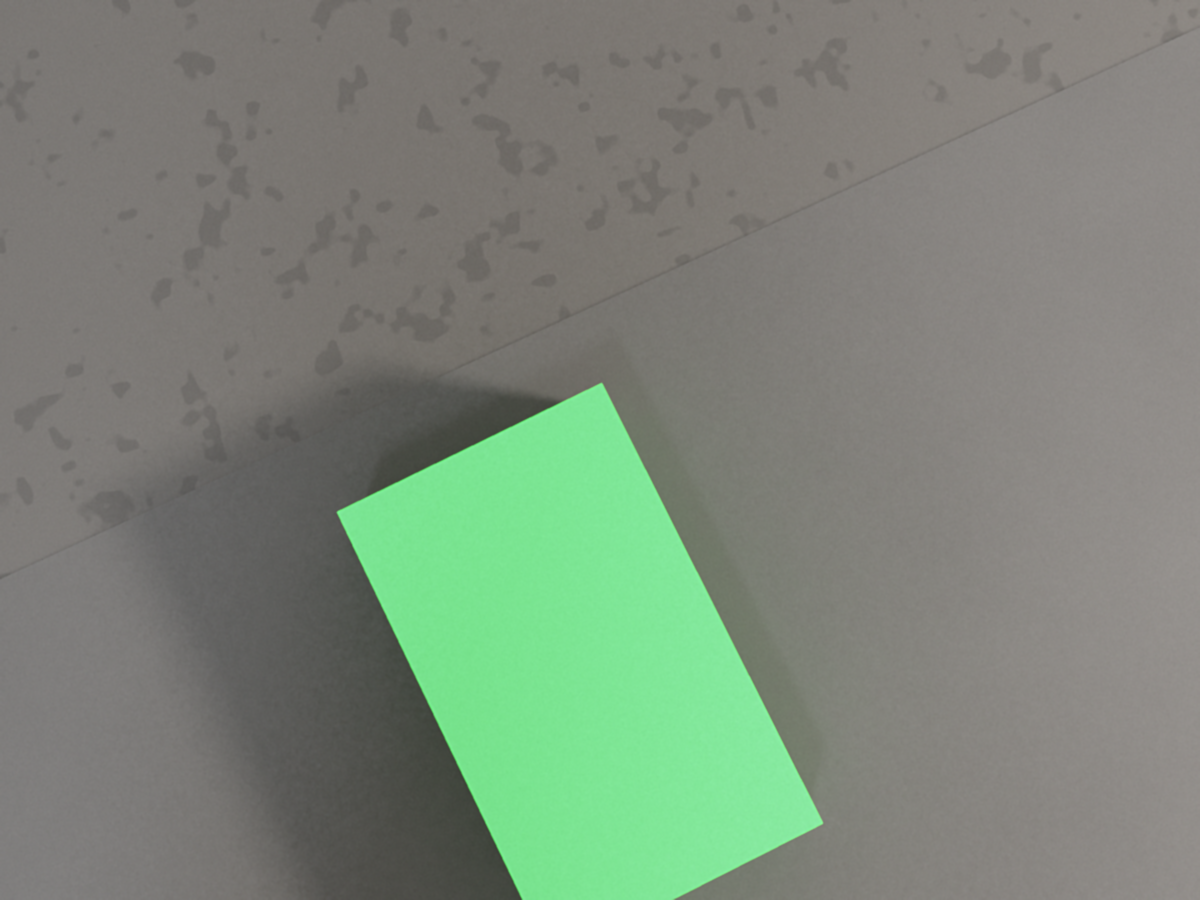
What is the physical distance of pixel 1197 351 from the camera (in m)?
0.315

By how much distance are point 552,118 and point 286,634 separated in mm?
89

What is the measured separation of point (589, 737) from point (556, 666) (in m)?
0.011

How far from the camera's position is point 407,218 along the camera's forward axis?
0.318 meters

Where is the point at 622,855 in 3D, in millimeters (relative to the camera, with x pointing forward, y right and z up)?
(283, 3, -55)

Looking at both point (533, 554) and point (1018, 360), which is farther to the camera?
point (1018, 360)

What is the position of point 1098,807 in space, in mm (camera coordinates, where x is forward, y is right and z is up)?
(305, 73, -53)

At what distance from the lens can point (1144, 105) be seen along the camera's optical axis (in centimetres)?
32.0

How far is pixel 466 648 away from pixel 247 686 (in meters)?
0.040

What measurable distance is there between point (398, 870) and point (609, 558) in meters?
0.058

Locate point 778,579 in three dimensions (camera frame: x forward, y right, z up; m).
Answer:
(0.309, 0.027, -0.019)

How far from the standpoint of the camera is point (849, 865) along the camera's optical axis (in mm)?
303

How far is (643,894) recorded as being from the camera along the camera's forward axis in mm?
282

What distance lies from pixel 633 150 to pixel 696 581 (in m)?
0.072

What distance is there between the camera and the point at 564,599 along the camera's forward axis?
0.288 meters

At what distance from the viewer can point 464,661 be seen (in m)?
0.286

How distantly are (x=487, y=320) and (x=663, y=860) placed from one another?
0.087m

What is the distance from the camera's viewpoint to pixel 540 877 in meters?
0.282

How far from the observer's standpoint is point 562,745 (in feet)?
0.934

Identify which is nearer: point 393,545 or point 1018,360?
point 393,545

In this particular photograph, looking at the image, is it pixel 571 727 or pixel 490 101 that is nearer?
pixel 571 727
